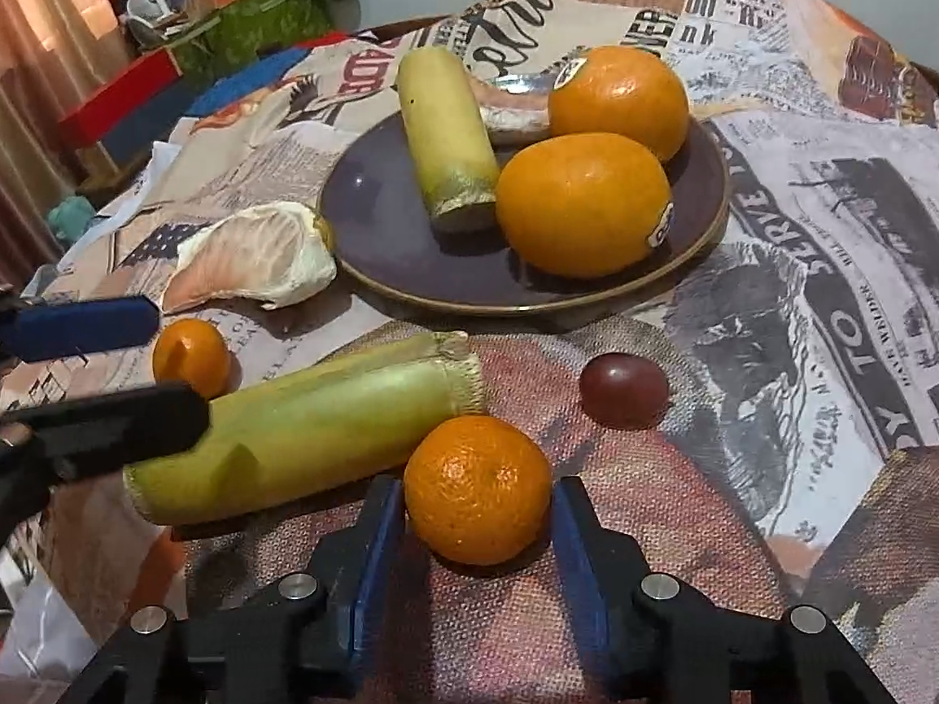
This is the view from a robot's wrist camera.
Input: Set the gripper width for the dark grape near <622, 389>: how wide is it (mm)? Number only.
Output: 28
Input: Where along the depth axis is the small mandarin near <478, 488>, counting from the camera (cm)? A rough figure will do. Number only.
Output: 11
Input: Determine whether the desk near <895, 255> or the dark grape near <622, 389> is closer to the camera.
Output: dark grape
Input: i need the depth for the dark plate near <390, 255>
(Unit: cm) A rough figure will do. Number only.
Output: 21
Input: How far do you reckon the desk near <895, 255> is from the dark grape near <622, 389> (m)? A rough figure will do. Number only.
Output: 0.16
